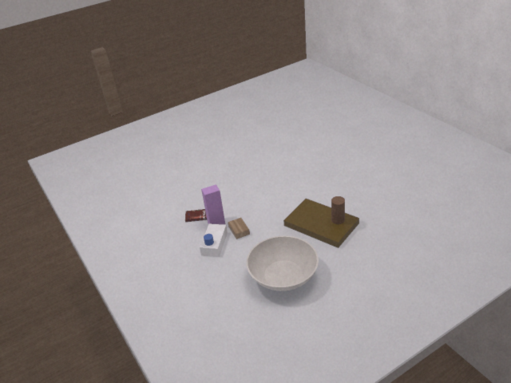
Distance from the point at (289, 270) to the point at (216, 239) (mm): 159
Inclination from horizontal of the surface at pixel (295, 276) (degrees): 1
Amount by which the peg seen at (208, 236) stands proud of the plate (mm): 15
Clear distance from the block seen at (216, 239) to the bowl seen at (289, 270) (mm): 73
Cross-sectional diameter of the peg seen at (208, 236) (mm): 18
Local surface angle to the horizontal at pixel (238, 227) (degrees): 1
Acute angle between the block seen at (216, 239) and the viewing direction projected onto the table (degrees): 15
